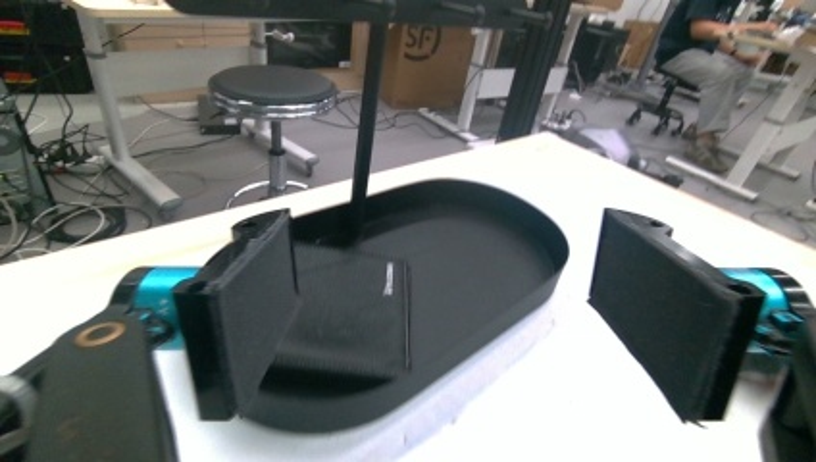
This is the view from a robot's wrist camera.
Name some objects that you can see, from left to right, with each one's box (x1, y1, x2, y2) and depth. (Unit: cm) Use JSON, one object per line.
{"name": "white desk", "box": [0, 133, 816, 462], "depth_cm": 25.8}
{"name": "black round stool", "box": [208, 65, 337, 208], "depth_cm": 98.3}
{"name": "black oval tray", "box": [244, 181, 568, 433], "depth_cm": 35.7}
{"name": "cardboard box", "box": [379, 25, 475, 110], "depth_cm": 249.5}
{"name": "white desk", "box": [420, 2, 608, 144], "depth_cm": 222.4}
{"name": "cardboard box", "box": [620, 21, 658, 69], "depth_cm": 388.3}
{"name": "black office chair", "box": [627, 69, 699, 137], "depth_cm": 313.8}
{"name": "white desk", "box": [668, 37, 816, 200], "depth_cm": 206.0}

